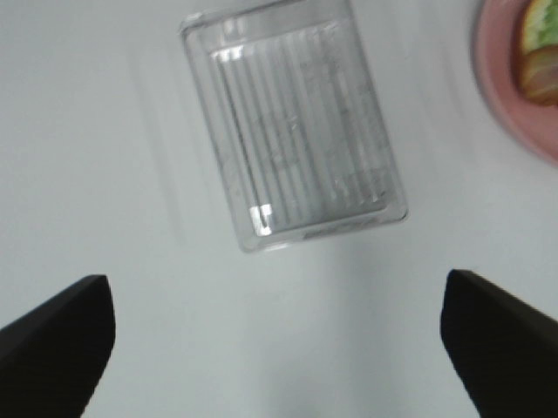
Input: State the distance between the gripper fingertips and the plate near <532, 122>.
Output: About 31.5 cm from the plate near <532, 122>.
